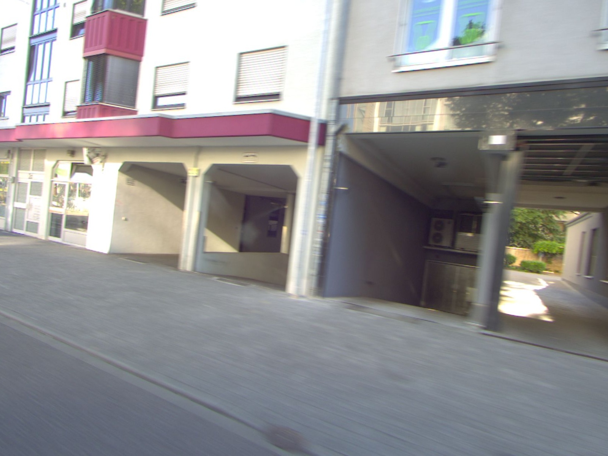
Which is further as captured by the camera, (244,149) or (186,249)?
(186,249)

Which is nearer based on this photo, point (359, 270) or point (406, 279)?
point (359, 270)

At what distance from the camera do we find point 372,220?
11.0m

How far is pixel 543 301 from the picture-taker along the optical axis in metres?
13.4

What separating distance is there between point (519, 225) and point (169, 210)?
3654 cm

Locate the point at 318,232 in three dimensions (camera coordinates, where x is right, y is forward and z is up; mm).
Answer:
(306, 8212, -103)

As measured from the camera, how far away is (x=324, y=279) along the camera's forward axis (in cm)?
829

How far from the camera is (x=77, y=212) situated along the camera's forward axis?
1498 cm

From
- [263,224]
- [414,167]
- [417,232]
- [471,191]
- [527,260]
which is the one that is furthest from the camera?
[527,260]

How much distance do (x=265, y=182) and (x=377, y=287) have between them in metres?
5.03

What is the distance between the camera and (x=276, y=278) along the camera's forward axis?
14.0 m

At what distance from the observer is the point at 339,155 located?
8.43 metres

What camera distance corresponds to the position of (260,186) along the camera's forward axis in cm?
1426

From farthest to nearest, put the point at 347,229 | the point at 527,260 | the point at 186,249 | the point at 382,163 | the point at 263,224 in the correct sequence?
the point at 527,260 → the point at 263,224 → the point at 382,163 → the point at 186,249 → the point at 347,229

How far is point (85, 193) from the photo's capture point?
15282mm

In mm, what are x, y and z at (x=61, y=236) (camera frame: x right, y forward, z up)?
(-8856, 13383, -290)

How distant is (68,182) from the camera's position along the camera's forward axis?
13.2 meters

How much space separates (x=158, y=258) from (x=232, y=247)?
516 cm

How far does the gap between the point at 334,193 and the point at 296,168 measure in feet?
3.64

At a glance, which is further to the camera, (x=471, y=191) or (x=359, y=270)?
(x=471, y=191)

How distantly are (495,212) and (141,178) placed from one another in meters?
10.8

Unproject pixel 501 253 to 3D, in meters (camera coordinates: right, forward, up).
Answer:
(3.69, 7.14, -0.46)

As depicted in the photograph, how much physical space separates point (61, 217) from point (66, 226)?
15.1 inches
